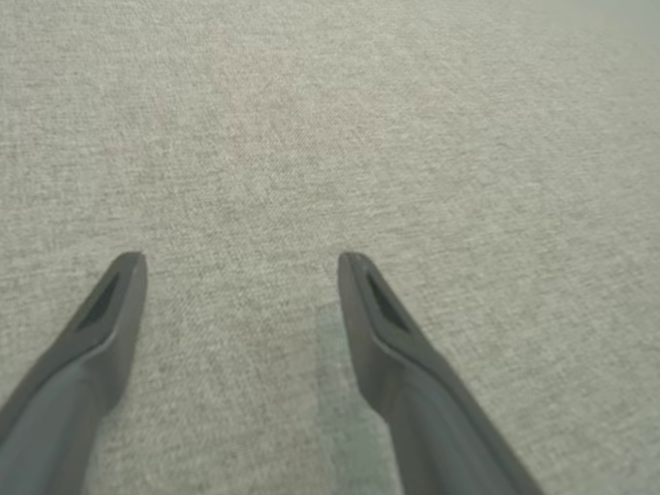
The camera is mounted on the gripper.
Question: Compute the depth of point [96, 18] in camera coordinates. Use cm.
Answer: 16.7

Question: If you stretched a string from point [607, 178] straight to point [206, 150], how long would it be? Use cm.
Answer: 14.8

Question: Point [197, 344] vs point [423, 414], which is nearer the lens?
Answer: point [423, 414]

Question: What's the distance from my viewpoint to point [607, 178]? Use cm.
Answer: 19.6

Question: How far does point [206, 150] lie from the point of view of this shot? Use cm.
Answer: 13.4

